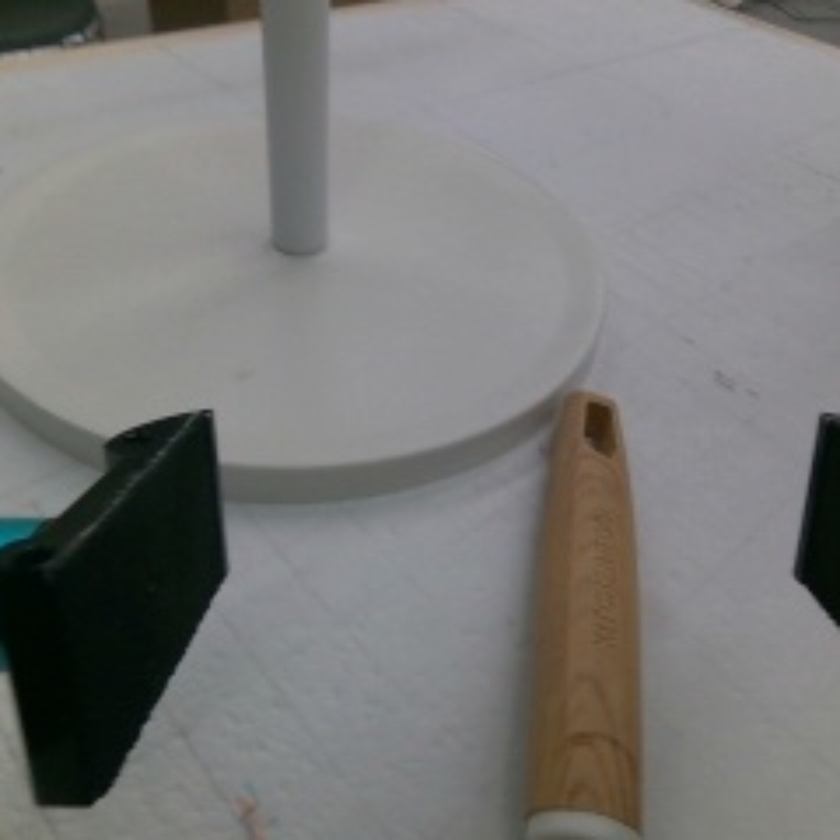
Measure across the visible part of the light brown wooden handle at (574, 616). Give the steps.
Physical size ~ 2.2 cm
Edges: (537, 616), (638, 616)
Size in pixels = 638 - 537 = 101 px
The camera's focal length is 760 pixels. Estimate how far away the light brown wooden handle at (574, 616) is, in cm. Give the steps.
Depth = focal length * physical size / size in pixels = 760 * 2.2 / 101 = 16.6 cm
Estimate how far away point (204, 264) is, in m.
0.248
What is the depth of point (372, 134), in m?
0.328
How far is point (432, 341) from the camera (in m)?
0.232
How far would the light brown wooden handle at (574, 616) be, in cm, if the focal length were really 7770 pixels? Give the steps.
Depth = focal length * physical size / size in pixels = 7770 * 2.2 / 101 = 169.2 cm
